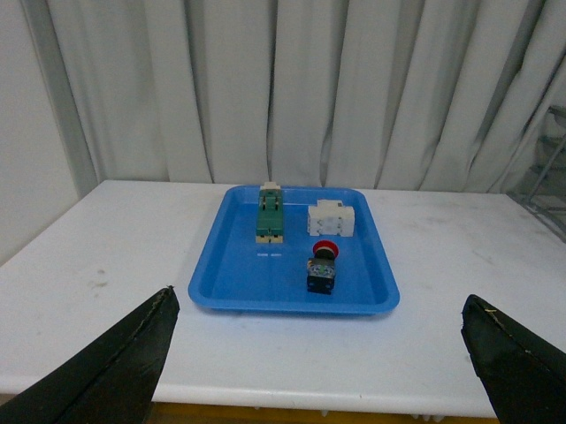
### distance from camera to the surface at (370, 387)?
Options: 20.1 inches | 14.1 inches | 28.5 inches | 40.4 inches
14.1 inches

### What's the range from the camera to the surface at (212, 176)?
Options: 29.5 inches | 63.2 inches | 13.7 inches
29.5 inches

### Quick one: depth of the surface at (119, 285)?
Options: 50.8 inches | 19.1 inches | 83.0 inches | 31.1 inches
19.1 inches

### What distance is the surface at (337, 33) from the camera at?
Options: 6.1 inches | 22.6 inches | 11.8 inches
22.6 inches

### Estimate the camera's range to the surface at (189, 253).
Options: 13.1 inches | 21.6 inches
21.6 inches

### How far away from the viewer does the surface at (234, 279) sit?
Options: 19.5 inches | 9.1 inches
19.5 inches

### I want to know how far the surface at (279, 129) is from the camera.
Options: 26.2 inches | 14.3 inches
26.2 inches

